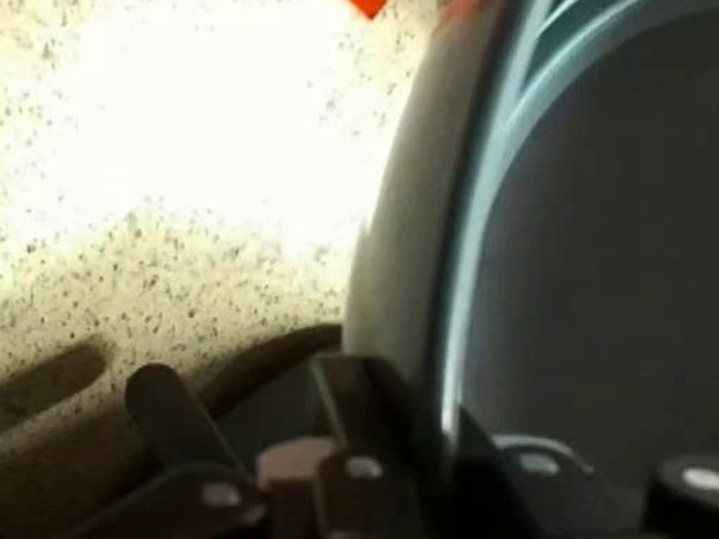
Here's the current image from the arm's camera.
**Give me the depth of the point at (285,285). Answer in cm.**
Somewhere near 57 cm.

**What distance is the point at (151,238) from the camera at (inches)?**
That's 20 in.

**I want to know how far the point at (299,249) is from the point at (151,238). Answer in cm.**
Looks like 9 cm.

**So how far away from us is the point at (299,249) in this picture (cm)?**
I'd estimate 56 cm.

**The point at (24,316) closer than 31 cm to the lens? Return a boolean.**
False

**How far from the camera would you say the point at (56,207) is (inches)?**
Somewhere near 19 in.

